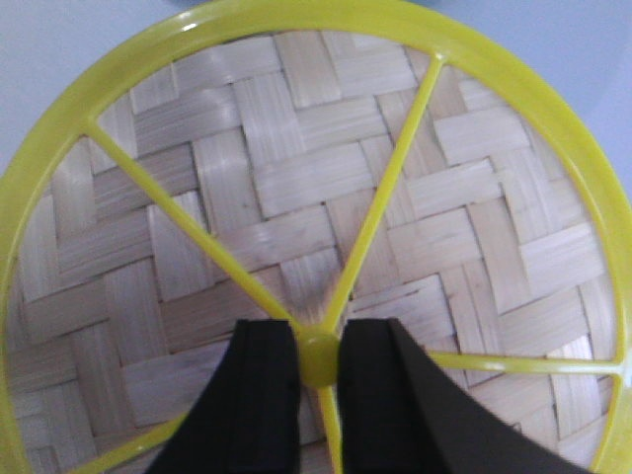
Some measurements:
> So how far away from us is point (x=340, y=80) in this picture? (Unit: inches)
Maybe 6 in.
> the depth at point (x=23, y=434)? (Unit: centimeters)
Somewhere near 13 cm.
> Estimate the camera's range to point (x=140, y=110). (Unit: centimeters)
The camera is 15 cm from point (x=140, y=110).
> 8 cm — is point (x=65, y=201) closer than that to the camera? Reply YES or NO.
NO.
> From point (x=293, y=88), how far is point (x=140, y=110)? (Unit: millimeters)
Straight line: 46 mm.
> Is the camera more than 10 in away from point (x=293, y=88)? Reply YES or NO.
NO.
